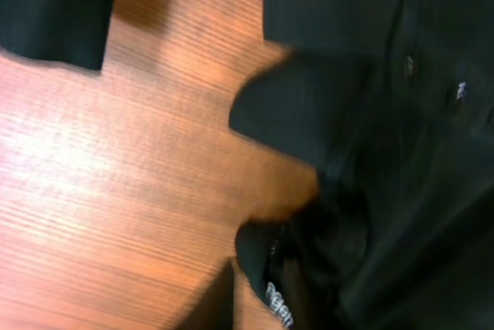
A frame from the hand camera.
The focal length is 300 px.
Prompt: From the wrist camera, does the dark garment located at (49, 30) show up left or right of the gripper?
Response: left

Prompt: Gripper vs the dark garment located at (49, 30) in the camera picture: move up or move down to point straight at it?
Response: up

Prompt: how much further forward from the gripper tips to the dark garment located at (49, 30)
Report lengths in meters.
Response: 0.040

